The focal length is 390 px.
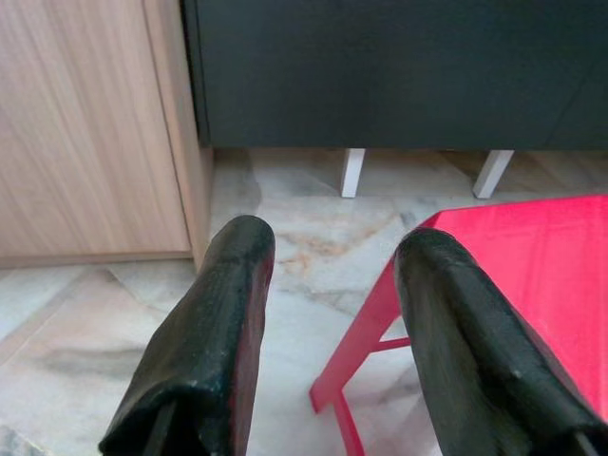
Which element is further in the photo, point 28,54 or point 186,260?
point 186,260

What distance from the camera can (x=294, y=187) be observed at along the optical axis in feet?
3.443

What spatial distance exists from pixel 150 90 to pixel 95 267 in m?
0.452

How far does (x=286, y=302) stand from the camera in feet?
2.581

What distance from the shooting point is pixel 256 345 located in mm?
80

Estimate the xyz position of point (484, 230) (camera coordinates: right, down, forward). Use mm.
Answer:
(155, 2, 342)

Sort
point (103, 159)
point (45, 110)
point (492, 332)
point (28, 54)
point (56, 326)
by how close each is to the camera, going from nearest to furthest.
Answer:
1. point (492, 332)
2. point (28, 54)
3. point (45, 110)
4. point (103, 159)
5. point (56, 326)

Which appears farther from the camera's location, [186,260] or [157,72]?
[186,260]

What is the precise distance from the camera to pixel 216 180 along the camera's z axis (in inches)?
40.81

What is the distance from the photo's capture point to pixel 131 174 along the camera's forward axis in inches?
23.98

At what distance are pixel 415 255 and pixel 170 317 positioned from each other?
0.193ft

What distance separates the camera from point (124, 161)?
592mm

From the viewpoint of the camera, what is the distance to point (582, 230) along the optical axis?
35.5 centimetres

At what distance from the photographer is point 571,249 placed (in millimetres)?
334

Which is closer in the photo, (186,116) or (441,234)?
(441,234)

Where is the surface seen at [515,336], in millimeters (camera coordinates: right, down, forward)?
(33, 18, 62)

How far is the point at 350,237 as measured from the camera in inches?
36.81

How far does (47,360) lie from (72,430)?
0.139 meters

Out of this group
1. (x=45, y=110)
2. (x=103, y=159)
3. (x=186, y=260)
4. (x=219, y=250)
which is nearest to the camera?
(x=219, y=250)

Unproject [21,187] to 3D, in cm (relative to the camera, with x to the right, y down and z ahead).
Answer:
(-44.5, -6.2, 60.1)

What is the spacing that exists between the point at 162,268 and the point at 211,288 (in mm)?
805

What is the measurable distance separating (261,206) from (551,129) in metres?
0.687

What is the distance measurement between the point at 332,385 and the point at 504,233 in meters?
0.350
